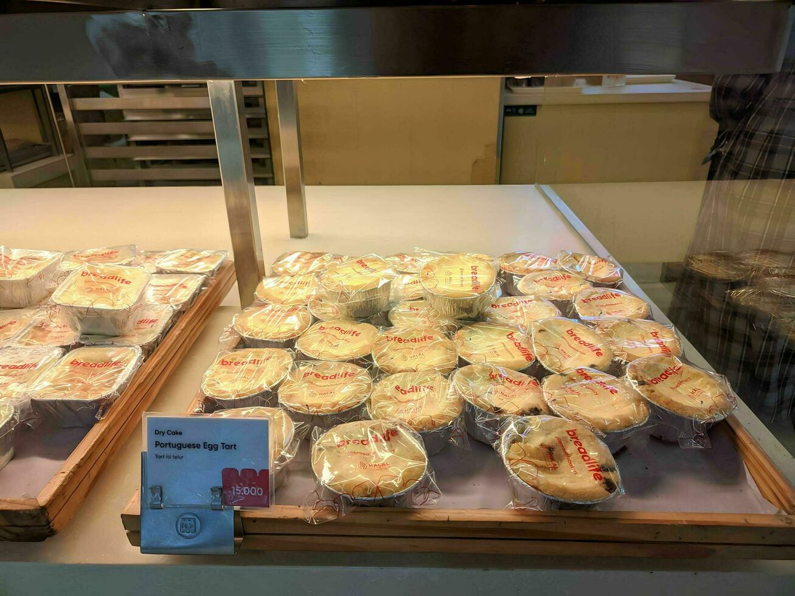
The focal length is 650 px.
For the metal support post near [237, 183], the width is 3 centimeters.
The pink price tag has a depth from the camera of 43 centimeters.
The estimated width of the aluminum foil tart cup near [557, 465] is 10 centimeters.
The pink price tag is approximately 3 centimeters in width.
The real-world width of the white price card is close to 8 centimeters.
